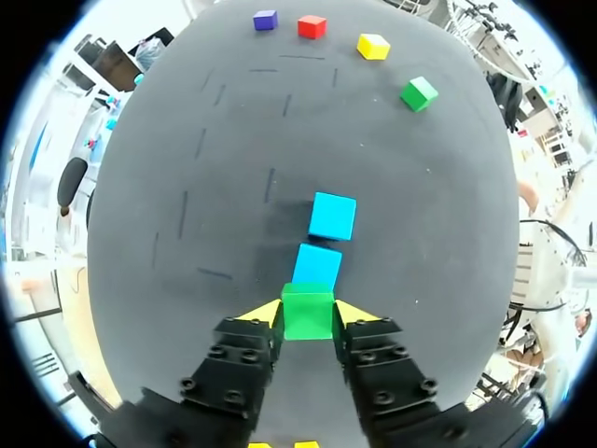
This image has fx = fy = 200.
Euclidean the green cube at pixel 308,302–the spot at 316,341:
8.9 cm.
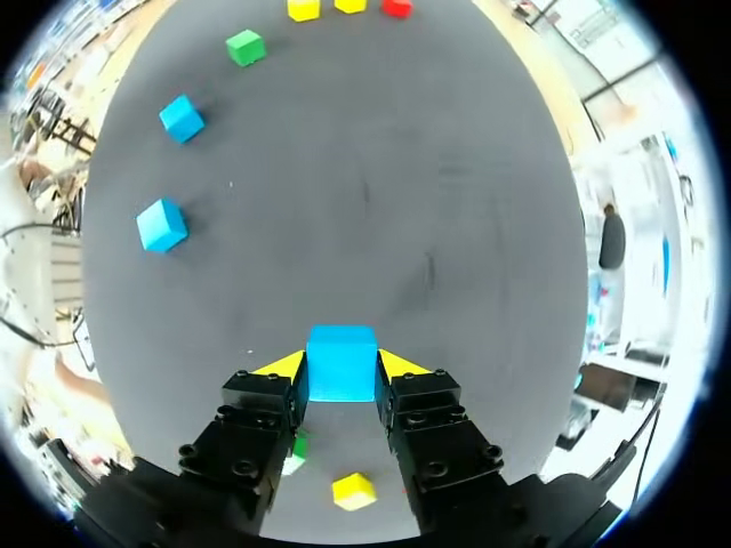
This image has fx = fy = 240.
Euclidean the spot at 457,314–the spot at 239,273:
18.1 cm.
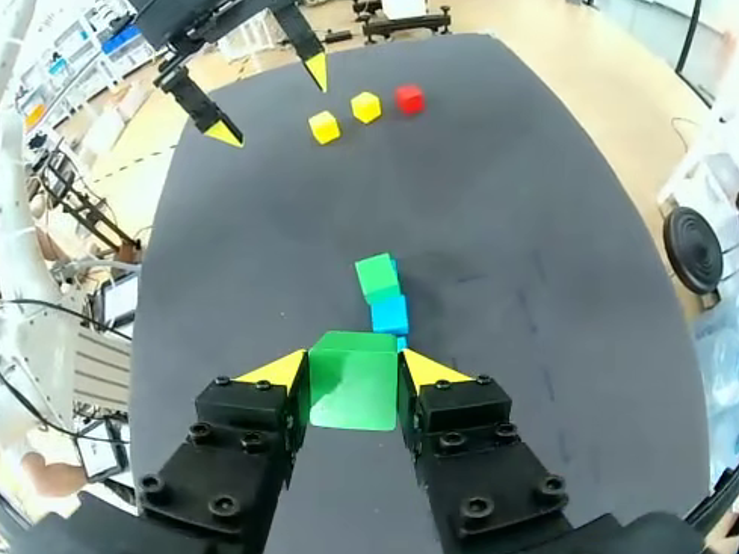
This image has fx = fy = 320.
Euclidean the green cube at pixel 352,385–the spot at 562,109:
51.7 cm.
